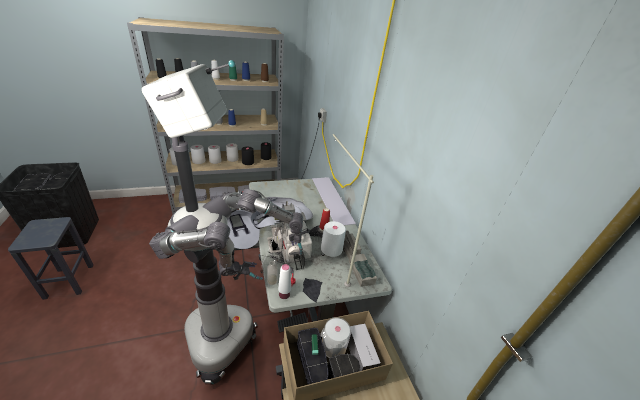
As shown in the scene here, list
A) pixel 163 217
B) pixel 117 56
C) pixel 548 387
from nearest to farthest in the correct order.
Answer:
1. pixel 548 387
2. pixel 117 56
3. pixel 163 217

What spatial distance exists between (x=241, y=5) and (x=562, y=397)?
307.9 centimetres

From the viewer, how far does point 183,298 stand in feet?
7.438

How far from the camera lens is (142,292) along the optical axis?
2.277 m

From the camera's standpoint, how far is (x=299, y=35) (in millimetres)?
2789

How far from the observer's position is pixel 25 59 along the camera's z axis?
2360 mm

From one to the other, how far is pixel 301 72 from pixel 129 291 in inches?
96.44

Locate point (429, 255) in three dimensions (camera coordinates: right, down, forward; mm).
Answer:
(463, 235, 1262)

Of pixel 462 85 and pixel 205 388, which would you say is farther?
pixel 205 388

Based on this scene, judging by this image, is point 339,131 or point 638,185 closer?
point 638,185

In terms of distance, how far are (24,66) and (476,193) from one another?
3365 mm

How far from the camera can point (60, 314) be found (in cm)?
207.4

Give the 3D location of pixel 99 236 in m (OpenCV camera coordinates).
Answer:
(-2.002, 0.331, 2.709)

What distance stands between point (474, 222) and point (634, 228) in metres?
0.421

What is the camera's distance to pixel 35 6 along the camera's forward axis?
7.233 feet

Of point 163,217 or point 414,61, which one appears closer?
point 414,61

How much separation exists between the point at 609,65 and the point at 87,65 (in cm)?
326.4

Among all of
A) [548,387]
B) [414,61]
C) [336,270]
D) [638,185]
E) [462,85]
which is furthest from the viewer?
[336,270]

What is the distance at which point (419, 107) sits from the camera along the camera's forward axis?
4.085 ft

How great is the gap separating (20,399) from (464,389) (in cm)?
230.0

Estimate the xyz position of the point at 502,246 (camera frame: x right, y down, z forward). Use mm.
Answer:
(556, 142, 909)

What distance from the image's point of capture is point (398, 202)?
1.467m

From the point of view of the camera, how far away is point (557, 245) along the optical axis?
75.2 centimetres
